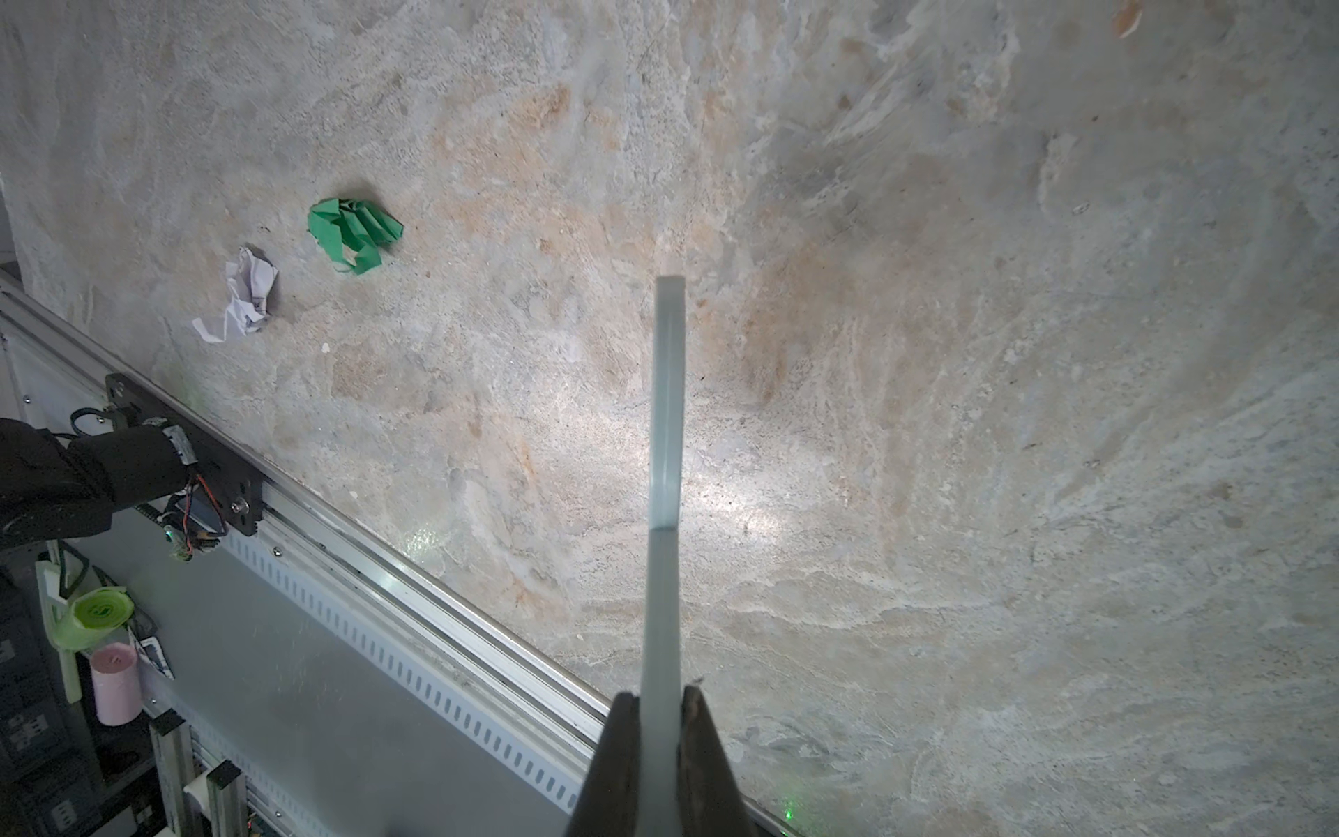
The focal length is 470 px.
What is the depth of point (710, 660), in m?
0.30
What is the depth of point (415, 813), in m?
0.49
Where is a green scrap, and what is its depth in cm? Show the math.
Pixel: (351, 228)
Opposite edges: (329, 256), (371, 202)
Apparent size = sqrt((371 - 329)^2 + (256 - 202)^2) = 68 px
Actual size: about 4.0 cm
Depth = focal length * actual size / apparent size = 470 * 4.0 / 68 = 27.6 cm
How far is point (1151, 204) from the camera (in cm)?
16.8
